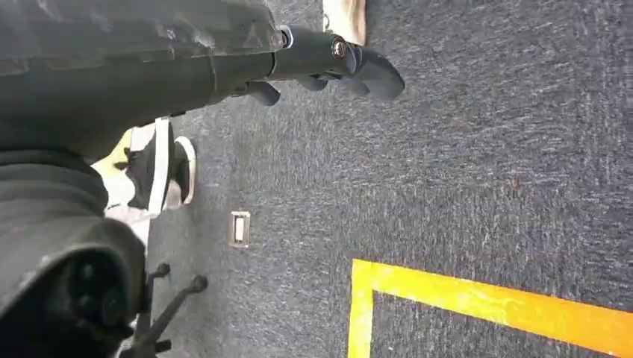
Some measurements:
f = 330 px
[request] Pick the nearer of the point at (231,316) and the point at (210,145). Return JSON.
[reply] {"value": "point at (231,316)"}
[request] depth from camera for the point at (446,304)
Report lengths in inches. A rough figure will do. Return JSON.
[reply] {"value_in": 23}
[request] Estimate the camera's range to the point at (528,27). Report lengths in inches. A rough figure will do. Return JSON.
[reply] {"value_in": 21}
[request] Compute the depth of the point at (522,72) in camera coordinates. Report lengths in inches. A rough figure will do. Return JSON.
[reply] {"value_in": 21}
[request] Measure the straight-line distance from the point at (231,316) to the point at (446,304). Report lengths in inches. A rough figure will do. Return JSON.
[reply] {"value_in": 29}
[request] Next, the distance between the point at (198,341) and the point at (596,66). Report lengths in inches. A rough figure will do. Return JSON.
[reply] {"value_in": 53}
